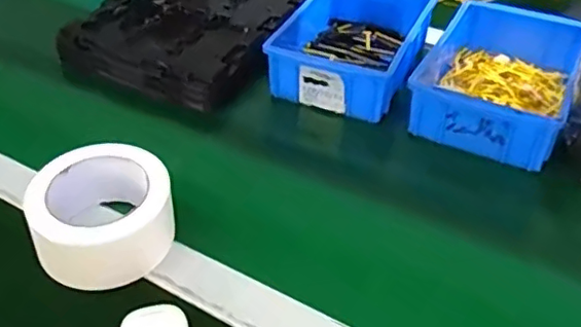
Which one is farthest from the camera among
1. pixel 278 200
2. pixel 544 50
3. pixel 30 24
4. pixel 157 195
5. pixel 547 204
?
pixel 30 24

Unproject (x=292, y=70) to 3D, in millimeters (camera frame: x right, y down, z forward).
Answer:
(2, -97, 646)

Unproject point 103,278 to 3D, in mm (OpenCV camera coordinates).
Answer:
(-151, 92, 494)

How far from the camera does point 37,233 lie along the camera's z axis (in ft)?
1.515

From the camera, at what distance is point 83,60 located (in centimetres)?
71.0

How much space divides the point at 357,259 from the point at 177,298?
1.432ft

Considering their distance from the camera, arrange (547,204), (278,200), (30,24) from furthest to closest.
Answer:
(30,24)
(278,200)
(547,204)

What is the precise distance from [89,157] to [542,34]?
0.501m

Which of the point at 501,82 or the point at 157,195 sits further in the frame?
the point at 501,82

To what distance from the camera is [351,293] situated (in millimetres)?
885

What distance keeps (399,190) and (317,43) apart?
0.672ft

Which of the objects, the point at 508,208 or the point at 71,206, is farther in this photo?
the point at 508,208

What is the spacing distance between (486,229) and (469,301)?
21.2cm

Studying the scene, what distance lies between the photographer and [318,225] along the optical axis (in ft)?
2.818

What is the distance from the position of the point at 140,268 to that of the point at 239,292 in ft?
0.284

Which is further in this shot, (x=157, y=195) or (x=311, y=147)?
(x=311, y=147)

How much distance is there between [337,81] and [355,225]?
275mm

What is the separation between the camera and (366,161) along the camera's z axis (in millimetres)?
688

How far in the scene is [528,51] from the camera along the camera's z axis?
717 millimetres

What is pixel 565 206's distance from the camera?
60.6 cm

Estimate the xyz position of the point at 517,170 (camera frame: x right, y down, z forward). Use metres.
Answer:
(0.214, 0.005, 0.616)

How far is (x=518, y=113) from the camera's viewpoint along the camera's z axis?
0.570m

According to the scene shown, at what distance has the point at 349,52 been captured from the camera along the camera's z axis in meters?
0.740
